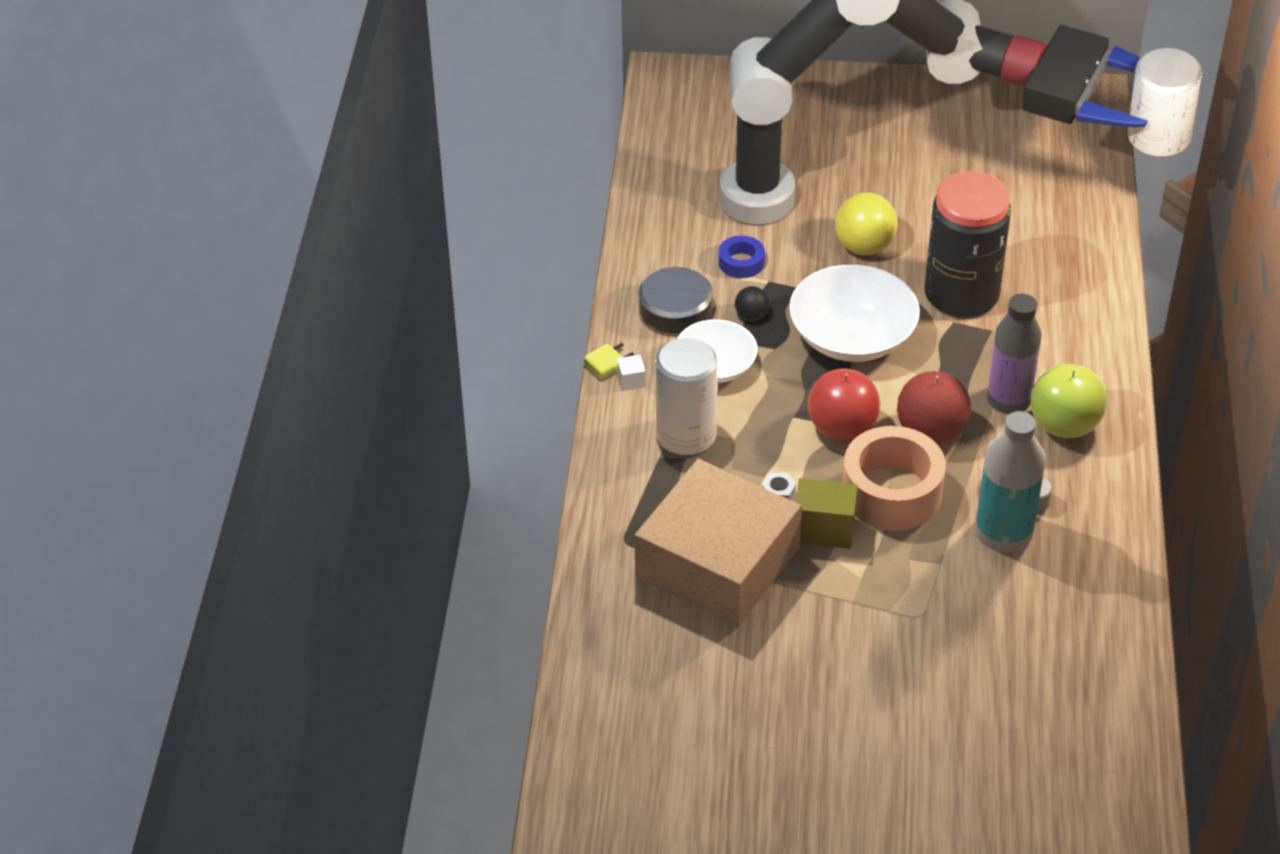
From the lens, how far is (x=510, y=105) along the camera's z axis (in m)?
4.429

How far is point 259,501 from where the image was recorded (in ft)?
7.583

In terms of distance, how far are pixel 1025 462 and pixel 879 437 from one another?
19.3cm

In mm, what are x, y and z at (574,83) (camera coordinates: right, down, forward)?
(-122, -641, 4472)

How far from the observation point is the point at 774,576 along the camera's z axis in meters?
2.484

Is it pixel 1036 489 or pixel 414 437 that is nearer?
pixel 1036 489

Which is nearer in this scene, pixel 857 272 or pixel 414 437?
pixel 857 272

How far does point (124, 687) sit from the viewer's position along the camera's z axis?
3.511 metres

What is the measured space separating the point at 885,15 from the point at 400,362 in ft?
2.632

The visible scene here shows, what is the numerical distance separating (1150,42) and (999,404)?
2100 millimetres

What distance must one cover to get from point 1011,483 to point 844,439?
0.233m

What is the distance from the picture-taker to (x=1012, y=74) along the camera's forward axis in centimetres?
282.4

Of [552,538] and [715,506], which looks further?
[552,538]

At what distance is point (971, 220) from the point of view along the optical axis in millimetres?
2649

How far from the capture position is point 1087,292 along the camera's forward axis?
278.5 centimetres

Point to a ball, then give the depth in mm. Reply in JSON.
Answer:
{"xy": [866, 224], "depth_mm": 2780}

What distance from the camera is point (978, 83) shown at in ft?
10.015

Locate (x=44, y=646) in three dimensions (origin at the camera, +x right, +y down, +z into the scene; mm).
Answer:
(-886, 326, 3565)
